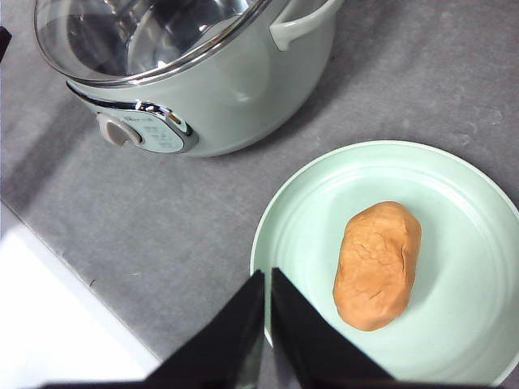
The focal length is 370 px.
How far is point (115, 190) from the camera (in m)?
0.40
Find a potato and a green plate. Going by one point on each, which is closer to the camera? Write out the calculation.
Potato: at (379, 264), depth ≈ 23.4 cm
Green plate: at (454, 186), depth ≈ 28.5 cm
Depths: 23.4 < 28.5
Answer: potato
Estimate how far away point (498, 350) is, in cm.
23.9
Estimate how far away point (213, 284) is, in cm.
33.2
